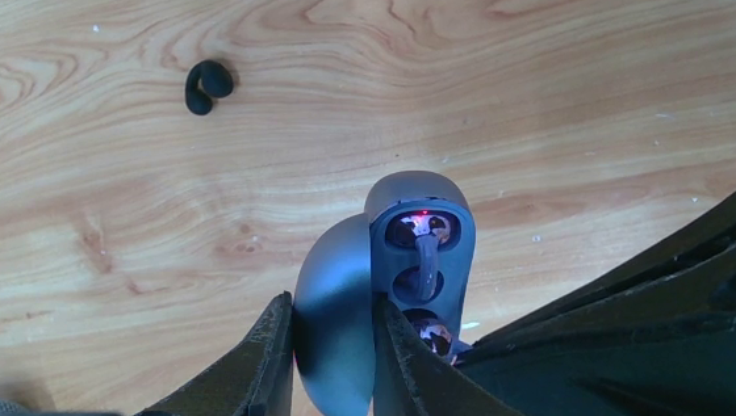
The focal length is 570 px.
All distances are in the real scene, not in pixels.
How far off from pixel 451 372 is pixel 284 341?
0.113 feet

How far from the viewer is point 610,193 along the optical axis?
0.26 metres

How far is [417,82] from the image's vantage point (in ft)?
0.88

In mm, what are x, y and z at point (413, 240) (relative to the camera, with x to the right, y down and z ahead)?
(11, 8, 137)

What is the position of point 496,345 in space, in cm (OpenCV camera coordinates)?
(3.0, 3.2, 13.3)

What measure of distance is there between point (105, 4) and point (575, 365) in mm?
280

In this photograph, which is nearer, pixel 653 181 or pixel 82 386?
pixel 653 181

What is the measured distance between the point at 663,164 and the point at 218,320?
0.23m

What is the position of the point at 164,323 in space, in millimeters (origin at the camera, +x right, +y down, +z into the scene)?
(-116, 66, 315)

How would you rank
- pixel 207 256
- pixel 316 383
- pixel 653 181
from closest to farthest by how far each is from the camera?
pixel 316 383 < pixel 653 181 < pixel 207 256

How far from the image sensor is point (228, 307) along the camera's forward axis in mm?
306

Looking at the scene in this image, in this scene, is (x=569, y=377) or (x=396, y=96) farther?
(x=396, y=96)

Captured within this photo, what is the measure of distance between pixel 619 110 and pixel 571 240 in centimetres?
6.1

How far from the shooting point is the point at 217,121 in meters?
0.29

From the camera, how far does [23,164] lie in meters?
0.31

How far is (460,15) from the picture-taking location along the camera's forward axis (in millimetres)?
261

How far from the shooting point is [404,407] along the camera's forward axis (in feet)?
0.28

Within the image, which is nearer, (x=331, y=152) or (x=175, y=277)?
(x=331, y=152)

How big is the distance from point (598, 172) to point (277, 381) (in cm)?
21.0

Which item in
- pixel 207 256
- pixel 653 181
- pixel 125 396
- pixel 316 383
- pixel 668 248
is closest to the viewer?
pixel 668 248

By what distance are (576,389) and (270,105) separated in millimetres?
208

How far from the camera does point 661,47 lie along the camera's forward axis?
9.87 inches

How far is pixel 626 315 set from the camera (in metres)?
0.10
